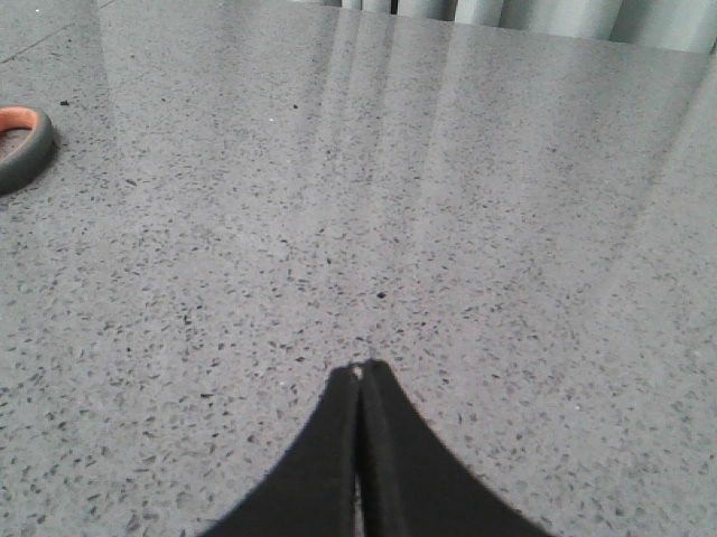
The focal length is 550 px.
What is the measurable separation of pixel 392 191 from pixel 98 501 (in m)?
0.180

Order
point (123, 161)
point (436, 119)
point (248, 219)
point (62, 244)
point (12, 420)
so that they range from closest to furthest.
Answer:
point (12, 420) → point (62, 244) → point (248, 219) → point (123, 161) → point (436, 119)

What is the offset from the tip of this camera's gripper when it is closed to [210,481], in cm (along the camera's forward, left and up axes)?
(2.5, 4.0, -2.6)

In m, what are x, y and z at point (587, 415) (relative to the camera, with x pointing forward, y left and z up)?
(0.173, -0.070, -0.050)

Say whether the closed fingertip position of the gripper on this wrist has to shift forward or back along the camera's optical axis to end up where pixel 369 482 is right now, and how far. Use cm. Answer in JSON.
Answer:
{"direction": "back", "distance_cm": 2.5}

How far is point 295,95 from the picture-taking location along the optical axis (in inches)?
13.85

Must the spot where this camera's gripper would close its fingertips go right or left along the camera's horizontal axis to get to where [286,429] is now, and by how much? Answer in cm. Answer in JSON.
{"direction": "left", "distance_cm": 2.3}

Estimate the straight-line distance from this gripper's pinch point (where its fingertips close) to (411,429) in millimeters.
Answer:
33

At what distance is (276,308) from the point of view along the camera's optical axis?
7.65 inches

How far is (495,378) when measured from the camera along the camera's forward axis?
18.0 centimetres

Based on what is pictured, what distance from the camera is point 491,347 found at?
0.191 m

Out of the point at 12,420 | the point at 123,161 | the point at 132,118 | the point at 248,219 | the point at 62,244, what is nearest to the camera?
the point at 12,420

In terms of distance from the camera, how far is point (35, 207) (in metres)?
0.226

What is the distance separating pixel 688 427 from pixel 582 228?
0.110 m

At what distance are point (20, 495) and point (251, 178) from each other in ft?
0.537

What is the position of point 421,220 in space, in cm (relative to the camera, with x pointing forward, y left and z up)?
(25.1, -2.7, 1.7)

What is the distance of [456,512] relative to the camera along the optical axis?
0.064 metres

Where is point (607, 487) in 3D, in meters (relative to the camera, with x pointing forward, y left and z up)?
(0.153, -0.068, -0.064)

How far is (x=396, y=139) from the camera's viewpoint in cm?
31.6

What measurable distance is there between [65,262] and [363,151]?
0.519 feet

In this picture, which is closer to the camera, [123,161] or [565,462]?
[565,462]

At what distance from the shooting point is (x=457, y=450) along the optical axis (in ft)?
0.515

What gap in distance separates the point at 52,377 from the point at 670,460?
18.3cm

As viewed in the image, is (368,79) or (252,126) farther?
(368,79)

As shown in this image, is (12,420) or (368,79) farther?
(368,79)

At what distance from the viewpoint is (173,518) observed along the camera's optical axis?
13.4 centimetres

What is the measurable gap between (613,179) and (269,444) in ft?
0.800
